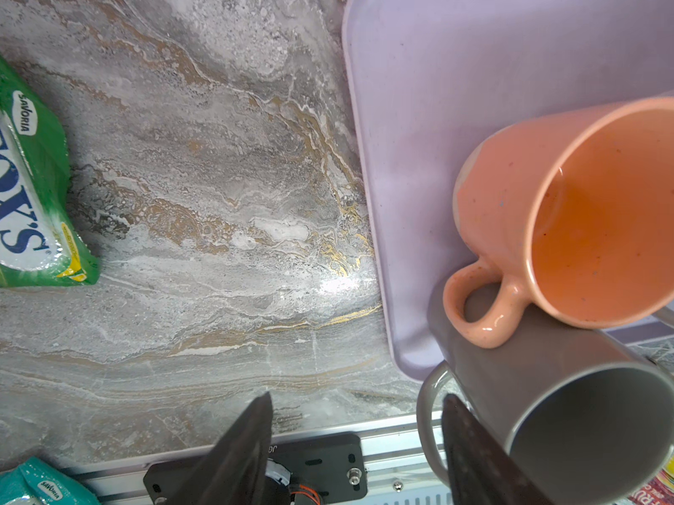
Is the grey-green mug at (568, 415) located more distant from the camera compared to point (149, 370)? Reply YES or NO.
NO
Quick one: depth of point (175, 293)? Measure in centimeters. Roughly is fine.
About 22 cm.
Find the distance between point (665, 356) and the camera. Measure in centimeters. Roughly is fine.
Roughly 24 cm.
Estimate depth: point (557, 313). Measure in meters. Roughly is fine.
Depth: 0.12 m.
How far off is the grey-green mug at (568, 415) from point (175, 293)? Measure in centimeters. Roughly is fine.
roughly 27 cm
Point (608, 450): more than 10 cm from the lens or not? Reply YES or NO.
YES
